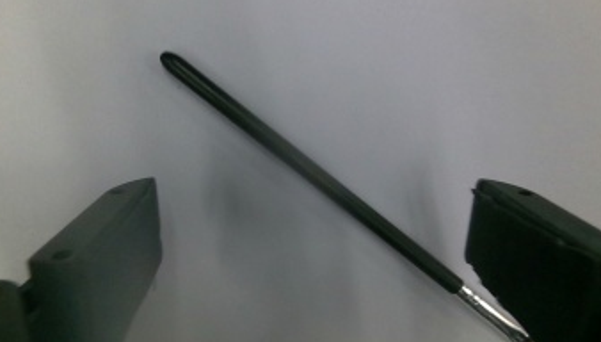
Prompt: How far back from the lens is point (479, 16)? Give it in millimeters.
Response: Around 121 millimeters.

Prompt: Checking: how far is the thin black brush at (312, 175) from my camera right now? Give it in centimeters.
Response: Depth: 12.0 centimeters.

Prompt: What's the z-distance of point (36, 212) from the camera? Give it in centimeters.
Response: Looks like 11.4 centimeters.

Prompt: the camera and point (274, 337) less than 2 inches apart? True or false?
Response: False

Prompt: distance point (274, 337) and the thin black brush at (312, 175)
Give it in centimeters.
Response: 5.5 centimeters or so.

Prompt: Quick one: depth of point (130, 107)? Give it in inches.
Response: The camera is 4.4 inches from point (130, 107).

